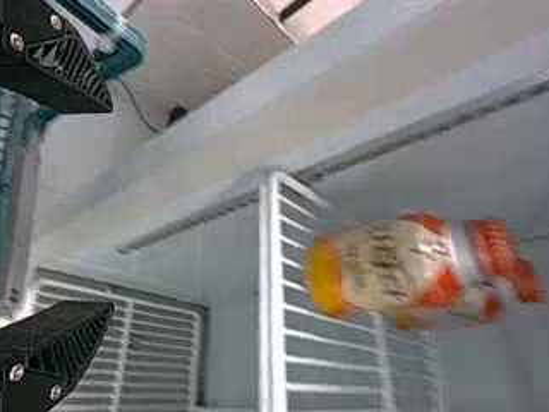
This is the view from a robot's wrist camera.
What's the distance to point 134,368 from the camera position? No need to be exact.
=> around 63 cm
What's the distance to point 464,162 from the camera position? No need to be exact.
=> around 31 cm
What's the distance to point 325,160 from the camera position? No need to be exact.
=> around 30 cm
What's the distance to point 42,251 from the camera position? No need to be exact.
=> around 49 cm
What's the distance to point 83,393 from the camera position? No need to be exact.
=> around 55 cm
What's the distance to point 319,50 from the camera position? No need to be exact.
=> around 23 cm
